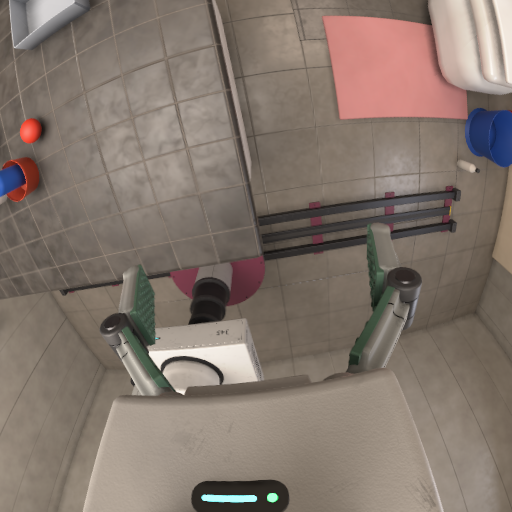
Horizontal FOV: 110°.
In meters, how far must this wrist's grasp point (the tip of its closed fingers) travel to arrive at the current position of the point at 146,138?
0.410

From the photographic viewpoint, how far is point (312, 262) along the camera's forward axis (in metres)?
1.558

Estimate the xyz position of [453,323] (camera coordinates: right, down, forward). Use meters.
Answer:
(1.756, 0.600, 1.857)

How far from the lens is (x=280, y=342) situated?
191.4cm

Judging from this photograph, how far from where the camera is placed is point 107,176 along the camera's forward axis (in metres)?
0.468

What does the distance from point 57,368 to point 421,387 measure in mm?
2751

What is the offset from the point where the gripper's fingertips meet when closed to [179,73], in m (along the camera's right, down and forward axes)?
(-0.133, -0.324, 0.219)

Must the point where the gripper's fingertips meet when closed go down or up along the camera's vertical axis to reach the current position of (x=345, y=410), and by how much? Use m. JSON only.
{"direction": "down", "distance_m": 0.030}

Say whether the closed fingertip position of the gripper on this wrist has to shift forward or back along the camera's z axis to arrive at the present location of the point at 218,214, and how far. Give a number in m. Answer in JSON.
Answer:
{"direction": "forward", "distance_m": 0.360}

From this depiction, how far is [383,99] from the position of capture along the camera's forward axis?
3.477ft

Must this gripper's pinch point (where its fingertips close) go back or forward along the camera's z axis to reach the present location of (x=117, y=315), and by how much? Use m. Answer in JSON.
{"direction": "back", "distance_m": 0.045}

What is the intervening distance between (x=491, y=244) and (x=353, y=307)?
1270mm

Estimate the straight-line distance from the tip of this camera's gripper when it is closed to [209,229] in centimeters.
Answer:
39.2

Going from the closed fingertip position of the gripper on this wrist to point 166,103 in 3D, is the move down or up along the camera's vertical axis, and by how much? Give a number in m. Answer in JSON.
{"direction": "up", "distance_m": 0.277}

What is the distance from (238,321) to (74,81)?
71.0cm

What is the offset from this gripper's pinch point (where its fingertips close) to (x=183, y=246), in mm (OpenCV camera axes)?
(-154, -23, 396)

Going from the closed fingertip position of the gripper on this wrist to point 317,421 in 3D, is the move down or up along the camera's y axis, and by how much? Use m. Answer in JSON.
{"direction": "down", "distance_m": 0.032}

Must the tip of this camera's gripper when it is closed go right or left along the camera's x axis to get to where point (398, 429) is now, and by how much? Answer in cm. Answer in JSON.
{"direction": "right", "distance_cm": 3.0}

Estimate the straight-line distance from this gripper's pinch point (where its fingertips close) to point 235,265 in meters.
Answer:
1.101

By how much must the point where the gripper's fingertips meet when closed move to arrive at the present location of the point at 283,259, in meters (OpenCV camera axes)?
(0.162, 0.018, 1.387)
